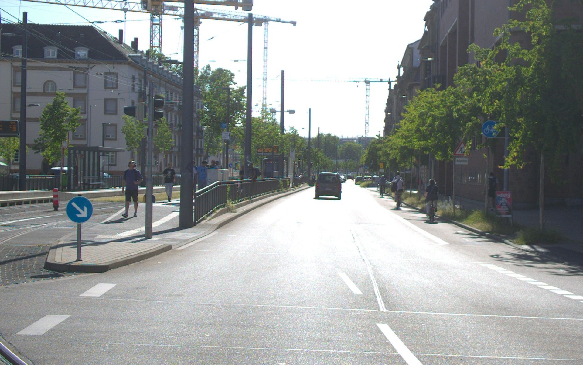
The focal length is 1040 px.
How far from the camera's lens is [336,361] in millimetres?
9243

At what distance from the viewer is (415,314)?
12949 mm

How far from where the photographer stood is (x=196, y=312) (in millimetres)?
12662

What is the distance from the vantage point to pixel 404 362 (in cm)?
921

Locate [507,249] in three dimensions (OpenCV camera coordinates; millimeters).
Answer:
(5690, 1831, 27129)

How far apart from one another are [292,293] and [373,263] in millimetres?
5624

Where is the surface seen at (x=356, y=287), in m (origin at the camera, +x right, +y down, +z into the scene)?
(1.03, 1.67, 16.13)

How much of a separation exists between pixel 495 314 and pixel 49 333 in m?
5.61

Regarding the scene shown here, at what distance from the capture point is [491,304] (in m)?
14.3

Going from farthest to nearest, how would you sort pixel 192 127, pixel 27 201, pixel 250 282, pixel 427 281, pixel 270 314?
pixel 27 201, pixel 192 127, pixel 427 281, pixel 250 282, pixel 270 314

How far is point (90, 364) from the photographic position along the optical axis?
877 cm

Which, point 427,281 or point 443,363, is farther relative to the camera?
point 427,281

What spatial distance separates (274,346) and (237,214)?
28.6 meters

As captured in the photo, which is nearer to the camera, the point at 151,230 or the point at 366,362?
the point at 366,362

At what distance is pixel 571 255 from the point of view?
25.2 metres

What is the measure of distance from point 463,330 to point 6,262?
10.2 meters

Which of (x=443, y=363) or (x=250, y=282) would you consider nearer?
(x=443, y=363)

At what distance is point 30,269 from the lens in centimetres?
1726

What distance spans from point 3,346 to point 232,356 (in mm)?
2228

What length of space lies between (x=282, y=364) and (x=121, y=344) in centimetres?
178

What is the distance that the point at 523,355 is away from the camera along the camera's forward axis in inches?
384

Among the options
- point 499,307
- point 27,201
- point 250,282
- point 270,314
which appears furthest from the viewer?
point 27,201

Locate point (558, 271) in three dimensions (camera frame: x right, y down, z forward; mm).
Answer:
(5268, 1803, 20344)
